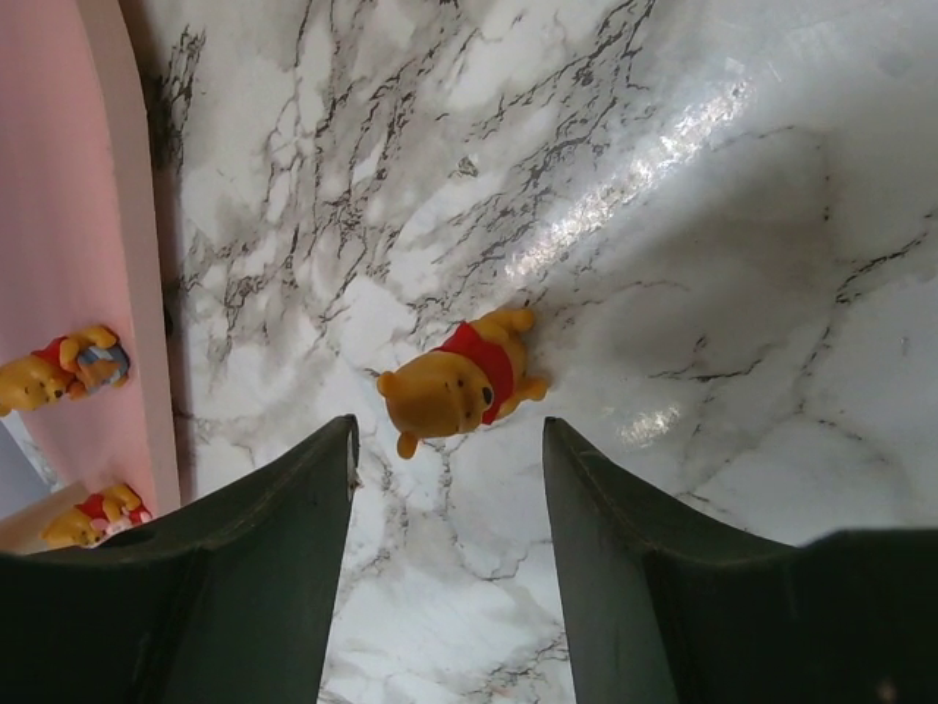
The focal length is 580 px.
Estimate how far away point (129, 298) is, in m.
0.250
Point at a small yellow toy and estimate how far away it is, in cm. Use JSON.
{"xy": [471, 382], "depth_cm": 15.0}
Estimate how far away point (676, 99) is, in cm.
12.8
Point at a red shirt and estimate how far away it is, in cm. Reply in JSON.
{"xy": [466, 343], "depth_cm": 15.9}
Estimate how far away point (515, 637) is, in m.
0.241
